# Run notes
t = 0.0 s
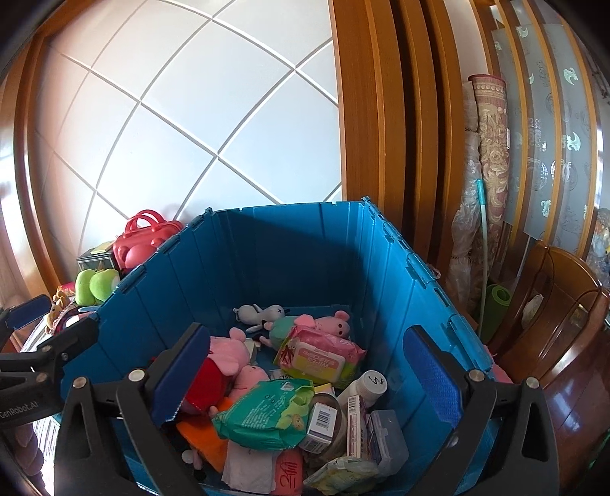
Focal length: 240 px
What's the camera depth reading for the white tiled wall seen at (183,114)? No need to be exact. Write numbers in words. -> Twenty-five inches
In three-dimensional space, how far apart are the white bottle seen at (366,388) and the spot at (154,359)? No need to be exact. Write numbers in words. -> Twelve inches
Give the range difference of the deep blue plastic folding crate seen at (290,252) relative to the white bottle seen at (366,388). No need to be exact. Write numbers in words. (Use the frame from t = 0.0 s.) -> Twelve inches
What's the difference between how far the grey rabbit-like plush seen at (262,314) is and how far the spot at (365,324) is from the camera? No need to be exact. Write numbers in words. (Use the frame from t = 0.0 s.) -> Five inches
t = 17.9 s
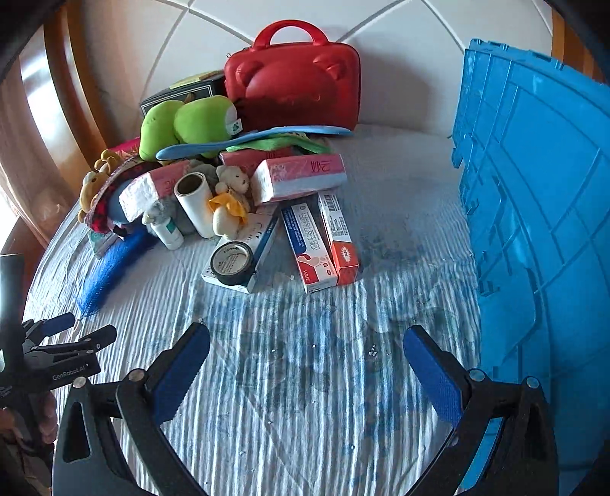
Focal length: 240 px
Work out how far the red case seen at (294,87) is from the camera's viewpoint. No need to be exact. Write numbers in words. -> Fifteen inches
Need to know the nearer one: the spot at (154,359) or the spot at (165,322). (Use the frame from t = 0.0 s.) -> The spot at (154,359)
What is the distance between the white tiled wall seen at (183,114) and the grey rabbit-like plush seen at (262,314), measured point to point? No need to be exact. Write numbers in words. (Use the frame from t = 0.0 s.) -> Twenty-nine inches
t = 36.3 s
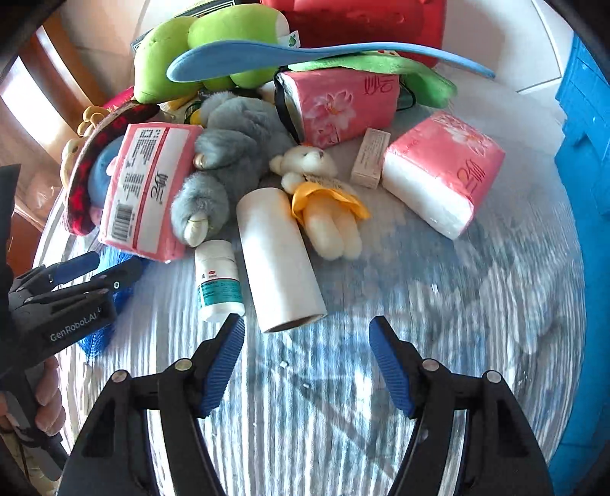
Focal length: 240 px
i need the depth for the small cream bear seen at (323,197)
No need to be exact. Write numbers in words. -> Seven inches
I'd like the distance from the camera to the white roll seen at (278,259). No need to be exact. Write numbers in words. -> Six inches
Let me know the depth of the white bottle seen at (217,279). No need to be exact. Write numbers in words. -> Six inches
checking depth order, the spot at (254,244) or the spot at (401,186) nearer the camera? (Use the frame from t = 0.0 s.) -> The spot at (254,244)
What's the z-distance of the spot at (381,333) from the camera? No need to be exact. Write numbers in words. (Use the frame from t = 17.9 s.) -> Ten inches
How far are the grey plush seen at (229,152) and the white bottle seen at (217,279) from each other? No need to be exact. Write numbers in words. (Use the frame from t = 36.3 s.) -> Four inches
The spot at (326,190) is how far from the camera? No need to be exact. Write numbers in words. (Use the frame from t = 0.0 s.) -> Thirty-four inches
